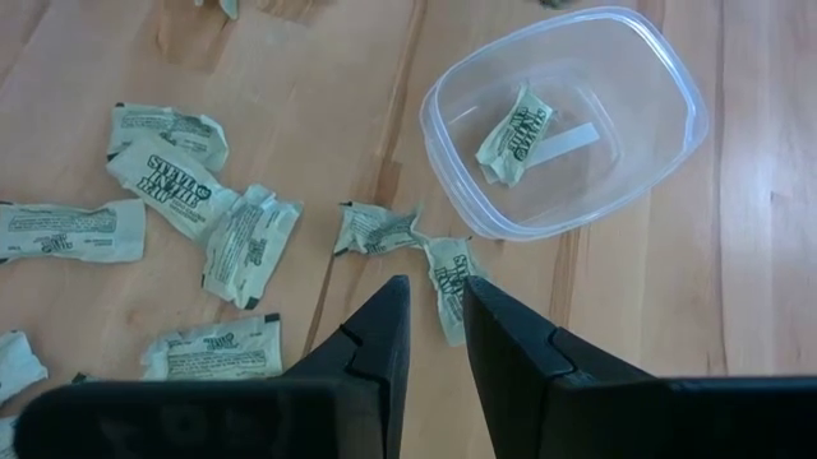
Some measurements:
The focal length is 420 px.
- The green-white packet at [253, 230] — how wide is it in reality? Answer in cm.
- about 3.1 centimetres
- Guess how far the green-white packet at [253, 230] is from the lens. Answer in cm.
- about 19.5 centimetres
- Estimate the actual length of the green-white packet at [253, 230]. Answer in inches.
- about 2.1 inches
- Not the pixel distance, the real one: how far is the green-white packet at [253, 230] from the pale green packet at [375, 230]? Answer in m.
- about 0.058 metres
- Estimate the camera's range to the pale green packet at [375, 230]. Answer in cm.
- about 20.5 centimetres
